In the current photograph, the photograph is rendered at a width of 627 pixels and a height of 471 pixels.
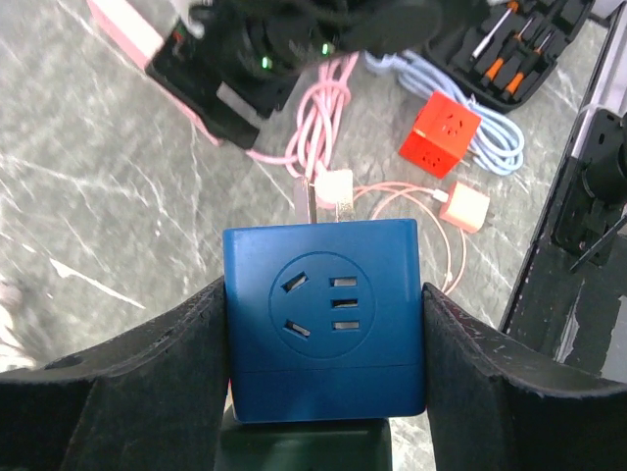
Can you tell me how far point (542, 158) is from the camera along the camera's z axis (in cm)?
49.4

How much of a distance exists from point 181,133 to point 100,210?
0.371 ft

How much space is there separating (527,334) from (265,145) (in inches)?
13.81

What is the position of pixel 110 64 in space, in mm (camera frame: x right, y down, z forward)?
(-220, -186, 478)

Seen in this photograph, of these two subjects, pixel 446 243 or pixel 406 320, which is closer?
pixel 406 320

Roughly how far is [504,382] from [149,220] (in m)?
0.42

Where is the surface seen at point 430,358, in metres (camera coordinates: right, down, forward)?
(0.034, 0.036, 0.121)

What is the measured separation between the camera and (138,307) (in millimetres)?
419

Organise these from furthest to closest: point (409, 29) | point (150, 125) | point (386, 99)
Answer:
1. point (386, 99)
2. point (150, 125)
3. point (409, 29)

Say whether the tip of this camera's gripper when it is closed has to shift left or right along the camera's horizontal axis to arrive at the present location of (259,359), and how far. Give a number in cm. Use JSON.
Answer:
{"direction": "left", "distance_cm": 2.2}

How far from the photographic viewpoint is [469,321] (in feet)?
0.33

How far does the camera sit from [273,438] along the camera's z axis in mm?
119

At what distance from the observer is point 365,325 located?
0.12 metres

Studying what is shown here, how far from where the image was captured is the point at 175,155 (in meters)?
0.46

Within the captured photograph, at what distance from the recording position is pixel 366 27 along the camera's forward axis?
0.760 feet

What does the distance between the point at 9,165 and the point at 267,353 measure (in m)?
0.44

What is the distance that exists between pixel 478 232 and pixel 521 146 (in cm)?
10.7

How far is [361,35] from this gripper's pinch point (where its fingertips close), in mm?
162

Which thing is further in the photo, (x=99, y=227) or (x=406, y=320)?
(x=99, y=227)

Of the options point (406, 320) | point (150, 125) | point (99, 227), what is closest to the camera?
point (406, 320)

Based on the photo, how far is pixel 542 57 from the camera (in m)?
0.50

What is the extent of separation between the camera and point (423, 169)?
0.48m

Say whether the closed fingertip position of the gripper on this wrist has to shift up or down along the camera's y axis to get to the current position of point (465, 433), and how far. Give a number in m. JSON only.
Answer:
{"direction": "down", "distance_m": 0.022}

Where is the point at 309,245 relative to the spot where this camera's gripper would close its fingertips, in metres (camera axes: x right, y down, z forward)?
(-0.008, -0.015, -0.027)

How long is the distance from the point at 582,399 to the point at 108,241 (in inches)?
17.82

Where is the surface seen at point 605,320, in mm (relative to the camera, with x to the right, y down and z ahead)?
(329, 95, 446)

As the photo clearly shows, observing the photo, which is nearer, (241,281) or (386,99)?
(241,281)
